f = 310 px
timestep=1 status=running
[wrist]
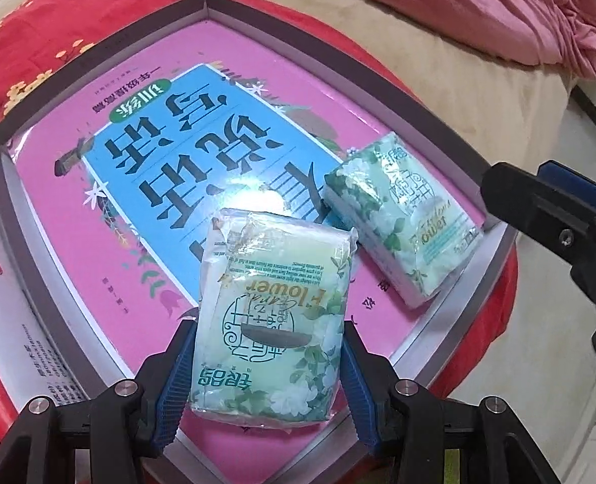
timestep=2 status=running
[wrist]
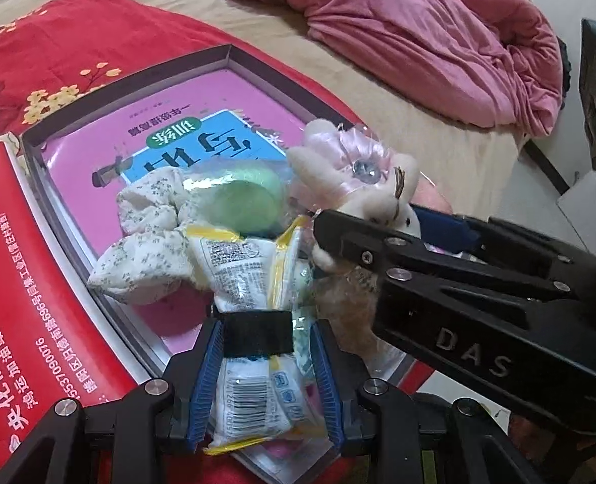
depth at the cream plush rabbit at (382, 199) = 13.6 cm
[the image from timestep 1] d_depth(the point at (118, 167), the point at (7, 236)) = 5.0 cm
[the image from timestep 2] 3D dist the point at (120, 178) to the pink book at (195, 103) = 10.4 cm
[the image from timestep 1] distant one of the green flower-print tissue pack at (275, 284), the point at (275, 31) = The point at (275, 31)
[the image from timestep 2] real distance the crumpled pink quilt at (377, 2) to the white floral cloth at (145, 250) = 41.9 cm
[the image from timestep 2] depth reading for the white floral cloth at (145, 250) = 13.2 cm
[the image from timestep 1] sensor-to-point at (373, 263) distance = 15.8 cm
